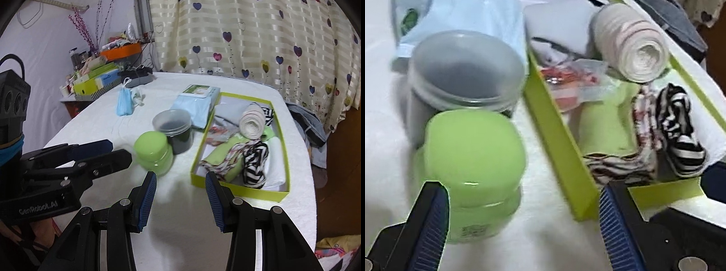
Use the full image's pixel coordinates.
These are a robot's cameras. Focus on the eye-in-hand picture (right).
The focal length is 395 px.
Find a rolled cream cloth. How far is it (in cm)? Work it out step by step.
Location: (629, 39)
Endpoints: (609, 68), (647, 19)
Span in the image = √((647 - 609)² + (68 - 19)²) = 62 px
True span ≈ 4.9 cm
Distance from the camera = focal length · true span / span in the image = 395 · 4.9 / 62 = 31.2 cm
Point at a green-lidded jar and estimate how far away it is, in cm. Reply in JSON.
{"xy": [474, 174], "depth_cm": 17.3}
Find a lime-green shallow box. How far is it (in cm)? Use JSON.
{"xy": [567, 167], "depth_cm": 24.6}
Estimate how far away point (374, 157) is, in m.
0.232
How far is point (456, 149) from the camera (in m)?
0.178
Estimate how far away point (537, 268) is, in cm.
20.3
